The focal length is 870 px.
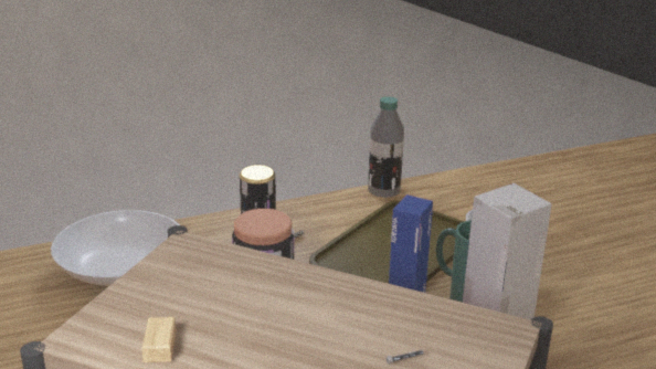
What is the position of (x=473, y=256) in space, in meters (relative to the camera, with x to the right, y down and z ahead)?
(0.185, 0.092, 1.096)

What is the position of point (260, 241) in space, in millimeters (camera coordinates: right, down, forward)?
(-89, 75, 1147)

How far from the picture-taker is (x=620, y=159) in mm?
1655

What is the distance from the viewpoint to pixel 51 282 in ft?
4.11

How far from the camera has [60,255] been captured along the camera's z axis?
1.26 m

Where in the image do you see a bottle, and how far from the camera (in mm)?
[385, 150], 1458 mm

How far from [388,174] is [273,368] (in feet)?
2.86

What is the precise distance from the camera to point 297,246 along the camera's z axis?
4.424ft

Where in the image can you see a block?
[159,339]

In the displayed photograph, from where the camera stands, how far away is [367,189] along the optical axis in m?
1.52

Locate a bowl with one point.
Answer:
[108, 244]

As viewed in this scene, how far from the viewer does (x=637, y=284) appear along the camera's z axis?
126.8 centimetres

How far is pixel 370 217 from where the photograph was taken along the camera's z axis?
1.41 metres

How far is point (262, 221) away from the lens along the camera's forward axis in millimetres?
1178

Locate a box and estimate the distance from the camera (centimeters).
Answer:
(411, 243), 108.0 centimeters
